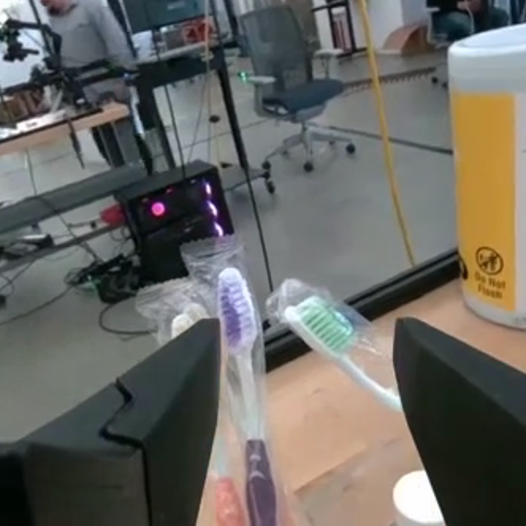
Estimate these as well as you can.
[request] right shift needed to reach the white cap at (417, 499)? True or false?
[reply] true
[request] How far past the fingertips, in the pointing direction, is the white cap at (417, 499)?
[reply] 12.1 cm
